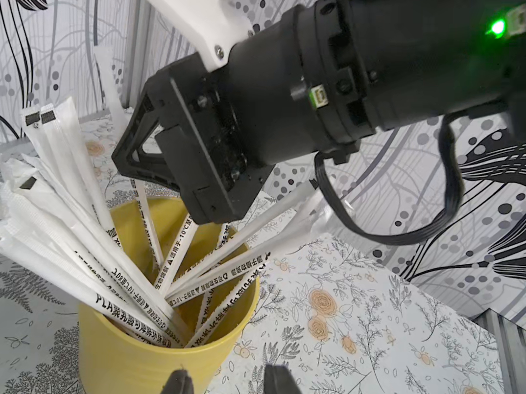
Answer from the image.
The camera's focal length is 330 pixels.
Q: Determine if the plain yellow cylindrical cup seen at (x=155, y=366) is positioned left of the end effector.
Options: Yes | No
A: Yes
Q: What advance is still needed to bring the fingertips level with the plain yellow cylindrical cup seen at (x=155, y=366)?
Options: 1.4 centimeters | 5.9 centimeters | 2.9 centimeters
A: 5.9 centimeters
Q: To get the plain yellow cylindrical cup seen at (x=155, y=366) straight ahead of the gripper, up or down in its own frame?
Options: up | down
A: down
